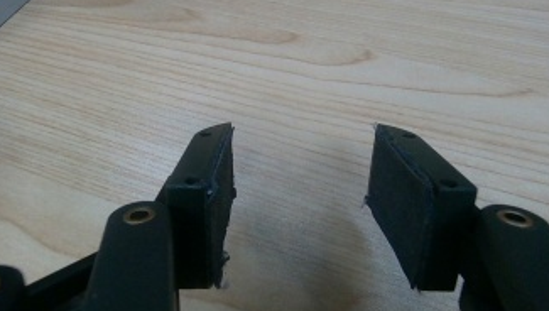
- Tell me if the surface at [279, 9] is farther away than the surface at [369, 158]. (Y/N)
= Y.
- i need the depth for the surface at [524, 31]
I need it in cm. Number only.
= 16.5
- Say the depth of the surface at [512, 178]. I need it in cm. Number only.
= 12.8
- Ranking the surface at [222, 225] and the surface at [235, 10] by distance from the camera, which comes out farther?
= surface at [235, 10]
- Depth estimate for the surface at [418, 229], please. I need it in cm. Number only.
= 7.5
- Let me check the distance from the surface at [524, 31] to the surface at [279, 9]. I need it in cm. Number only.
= 11.2
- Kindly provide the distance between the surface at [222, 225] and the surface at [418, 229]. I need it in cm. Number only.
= 4.2
